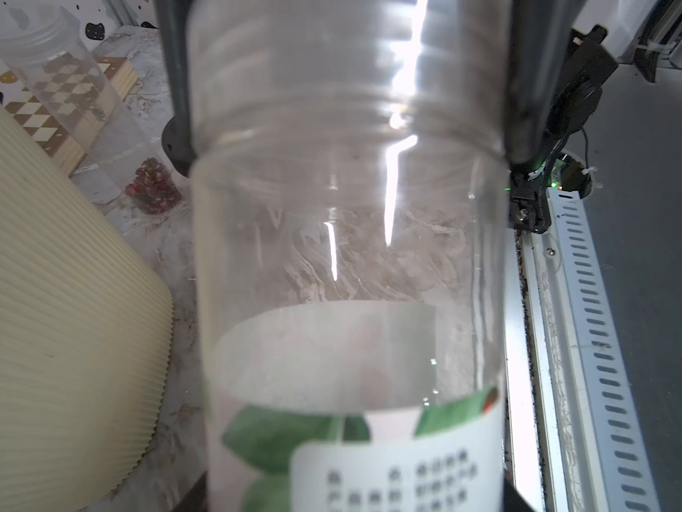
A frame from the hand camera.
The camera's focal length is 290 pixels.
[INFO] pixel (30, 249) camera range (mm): 150
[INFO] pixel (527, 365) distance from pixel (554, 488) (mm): 91
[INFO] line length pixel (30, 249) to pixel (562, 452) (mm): 382
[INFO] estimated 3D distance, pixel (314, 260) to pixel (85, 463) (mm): 198
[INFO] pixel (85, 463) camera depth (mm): 159
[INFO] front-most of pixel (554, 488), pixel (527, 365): pixel (554, 488)
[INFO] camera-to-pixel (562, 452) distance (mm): 227
